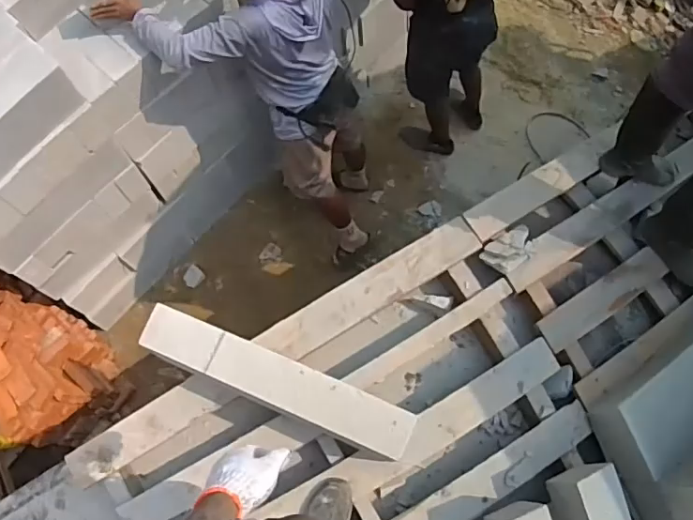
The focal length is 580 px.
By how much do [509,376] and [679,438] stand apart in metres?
0.47

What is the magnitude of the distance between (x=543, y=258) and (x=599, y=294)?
8.42 inches

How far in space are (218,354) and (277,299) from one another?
1482 mm

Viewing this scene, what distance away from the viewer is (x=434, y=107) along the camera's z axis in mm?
2667

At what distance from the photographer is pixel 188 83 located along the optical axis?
195.0 cm

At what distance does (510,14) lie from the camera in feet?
11.04

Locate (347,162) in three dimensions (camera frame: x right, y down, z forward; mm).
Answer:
(16, -462, 2710)

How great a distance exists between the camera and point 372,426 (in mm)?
1150

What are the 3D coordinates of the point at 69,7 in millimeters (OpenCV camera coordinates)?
(-919, -963, 1770)

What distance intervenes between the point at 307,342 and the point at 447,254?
0.43m

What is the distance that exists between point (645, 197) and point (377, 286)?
3.096 feet

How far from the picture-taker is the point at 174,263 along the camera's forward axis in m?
2.78

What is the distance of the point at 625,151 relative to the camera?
1548 mm

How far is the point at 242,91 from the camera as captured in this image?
2.24m

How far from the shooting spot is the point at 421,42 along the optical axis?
7.239ft

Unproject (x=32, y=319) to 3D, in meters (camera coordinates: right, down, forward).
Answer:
(-1.314, 0.211, 2.172)

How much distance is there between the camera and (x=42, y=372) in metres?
1.94
